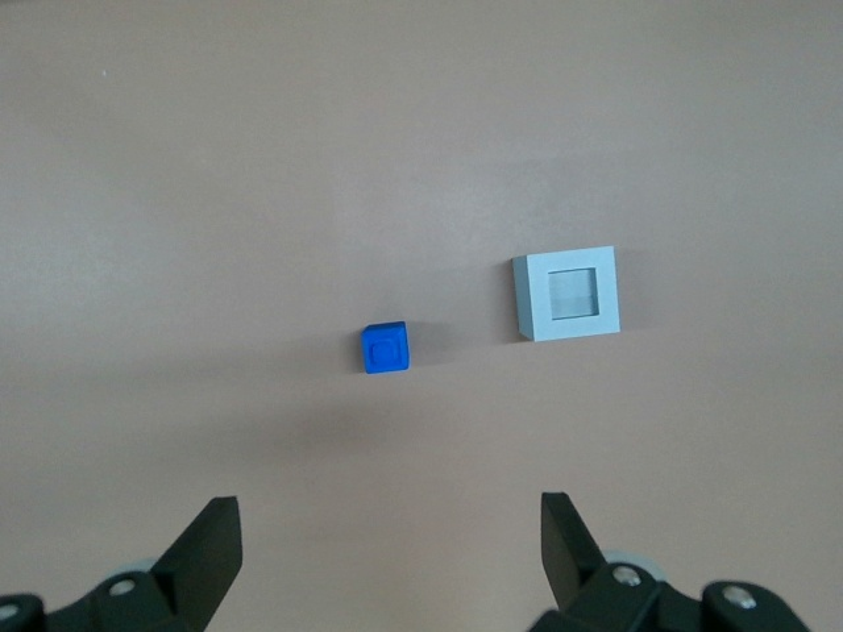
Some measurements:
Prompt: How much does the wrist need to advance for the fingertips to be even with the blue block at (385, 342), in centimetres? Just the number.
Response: 36.7

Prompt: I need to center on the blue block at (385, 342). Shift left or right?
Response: left

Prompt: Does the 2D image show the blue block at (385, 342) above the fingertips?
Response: yes

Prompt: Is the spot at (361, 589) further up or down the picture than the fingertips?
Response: down

